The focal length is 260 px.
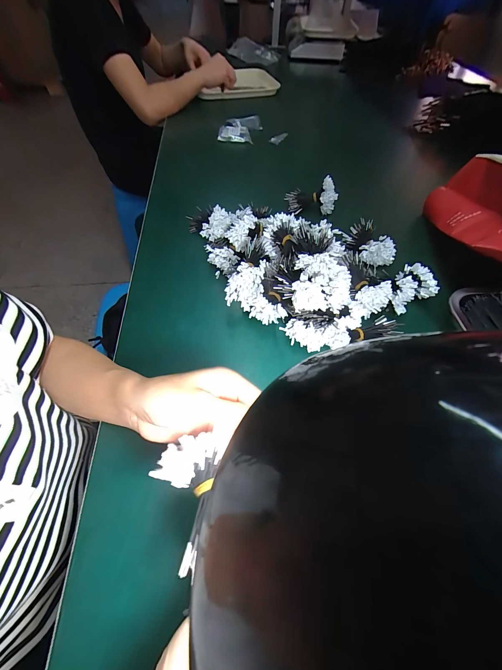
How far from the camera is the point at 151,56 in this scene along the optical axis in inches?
39.73

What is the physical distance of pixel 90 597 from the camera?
0.685 ft

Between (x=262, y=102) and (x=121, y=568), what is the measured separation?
118.6cm

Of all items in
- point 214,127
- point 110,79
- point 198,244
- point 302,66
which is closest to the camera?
point 198,244

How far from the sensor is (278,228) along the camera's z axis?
1.194 ft

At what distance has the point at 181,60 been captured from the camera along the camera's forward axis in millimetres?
913

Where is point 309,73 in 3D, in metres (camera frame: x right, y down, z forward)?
(0.261, -1.171, 1.156)

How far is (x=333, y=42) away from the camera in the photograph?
42.07 inches

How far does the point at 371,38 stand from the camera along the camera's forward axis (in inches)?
47.65

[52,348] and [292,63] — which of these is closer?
[52,348]

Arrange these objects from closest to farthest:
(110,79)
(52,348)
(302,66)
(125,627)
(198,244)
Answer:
(125,627)
(52,348)
(198,244)
(110,79)
(302,66)

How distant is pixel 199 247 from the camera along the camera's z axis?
442 mm

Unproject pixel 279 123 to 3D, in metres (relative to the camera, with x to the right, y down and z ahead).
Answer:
(0.102, -0.755, 0.920)

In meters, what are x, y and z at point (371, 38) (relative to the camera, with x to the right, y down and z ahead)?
(0.563, -1.384, 1.204)

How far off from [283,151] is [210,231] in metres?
0.688

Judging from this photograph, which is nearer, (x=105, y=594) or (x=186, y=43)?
(x=105, y=594)

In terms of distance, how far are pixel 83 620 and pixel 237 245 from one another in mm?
422

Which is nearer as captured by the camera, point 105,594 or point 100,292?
point 105,594

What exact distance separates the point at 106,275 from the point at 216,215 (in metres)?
1.710

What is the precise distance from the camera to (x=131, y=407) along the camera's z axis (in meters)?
0.201

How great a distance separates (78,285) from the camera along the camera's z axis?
137.9cm

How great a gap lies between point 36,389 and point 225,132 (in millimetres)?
734

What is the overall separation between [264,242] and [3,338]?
1.027 feet
